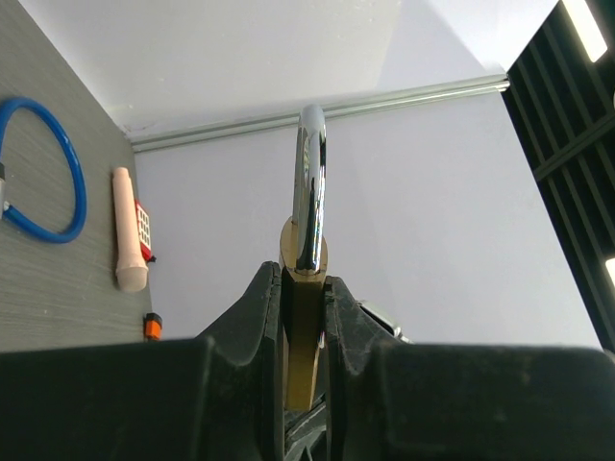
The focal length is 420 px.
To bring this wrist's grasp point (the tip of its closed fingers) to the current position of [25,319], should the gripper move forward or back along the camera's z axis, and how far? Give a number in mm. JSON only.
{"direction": "forward", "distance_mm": 278}

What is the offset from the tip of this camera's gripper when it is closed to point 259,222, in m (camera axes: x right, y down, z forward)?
(-0.107, -0.037, 0.791)

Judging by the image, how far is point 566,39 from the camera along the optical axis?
246.6cm

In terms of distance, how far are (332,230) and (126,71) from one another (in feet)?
1.691

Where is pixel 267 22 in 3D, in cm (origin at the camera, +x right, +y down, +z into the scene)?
(-6.9, -36.5, 72.7)

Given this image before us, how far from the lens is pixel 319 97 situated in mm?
983

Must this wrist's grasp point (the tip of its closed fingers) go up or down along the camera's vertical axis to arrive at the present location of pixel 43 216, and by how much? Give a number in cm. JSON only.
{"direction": "up", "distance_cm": 3.6}

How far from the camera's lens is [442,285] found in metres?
0.913

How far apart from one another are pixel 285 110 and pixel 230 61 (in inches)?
8.77

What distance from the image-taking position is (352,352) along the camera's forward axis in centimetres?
7.6

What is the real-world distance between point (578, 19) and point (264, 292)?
9.606 feet

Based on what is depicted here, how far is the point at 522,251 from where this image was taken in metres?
0.941

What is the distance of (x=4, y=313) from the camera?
399 millimetres

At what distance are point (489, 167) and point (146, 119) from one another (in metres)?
0.803

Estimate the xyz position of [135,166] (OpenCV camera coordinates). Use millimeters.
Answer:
(-393, -147, 960)

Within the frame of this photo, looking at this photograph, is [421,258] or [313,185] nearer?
[313,185]

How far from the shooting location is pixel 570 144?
7.640 feet

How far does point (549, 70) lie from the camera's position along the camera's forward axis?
8.303ft

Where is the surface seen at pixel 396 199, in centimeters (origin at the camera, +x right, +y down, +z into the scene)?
(20.9, -7.3, 96.9)

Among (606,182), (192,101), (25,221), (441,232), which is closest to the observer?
(25,221)

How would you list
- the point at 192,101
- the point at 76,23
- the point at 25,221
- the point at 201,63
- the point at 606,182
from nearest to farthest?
the point at 25,221 → the point at 76,23 → the point at 201,63 → the point at 192,101 → the point at 606,182

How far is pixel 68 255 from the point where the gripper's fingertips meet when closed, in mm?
506

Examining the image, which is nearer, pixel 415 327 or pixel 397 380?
pixel 397 380

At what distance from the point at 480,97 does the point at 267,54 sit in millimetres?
585

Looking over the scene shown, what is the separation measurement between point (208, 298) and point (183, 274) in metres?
0.077

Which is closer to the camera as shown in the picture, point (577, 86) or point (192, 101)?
point (192, 101)

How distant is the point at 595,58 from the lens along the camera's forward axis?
2.211 m
